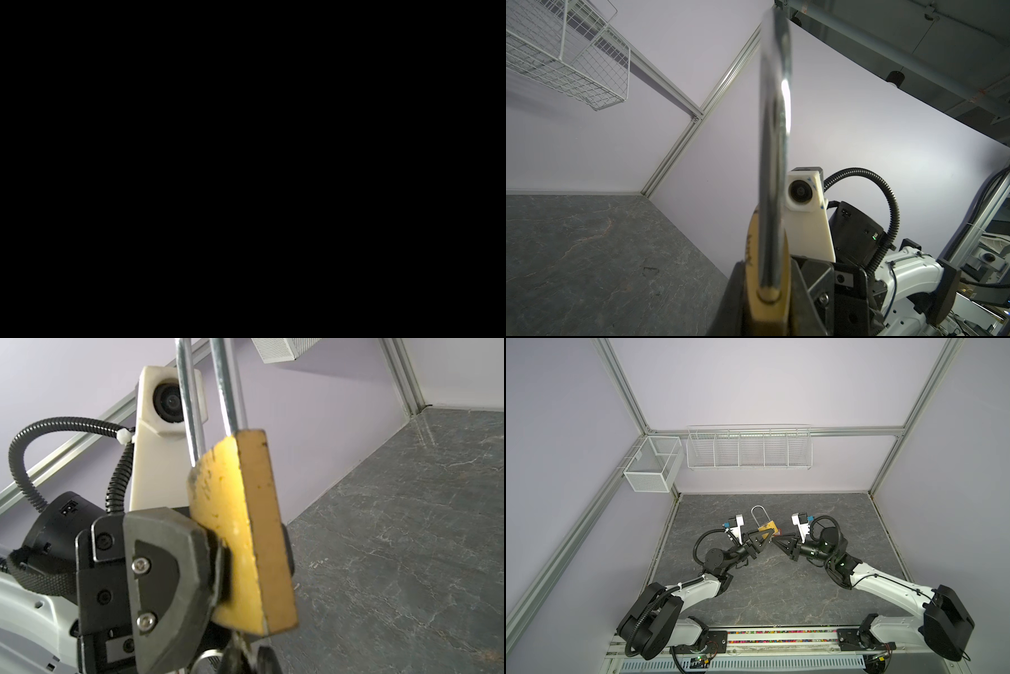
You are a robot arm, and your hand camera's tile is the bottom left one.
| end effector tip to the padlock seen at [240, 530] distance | 4.6 cm. |
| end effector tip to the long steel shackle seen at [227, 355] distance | 8.6 cm. |
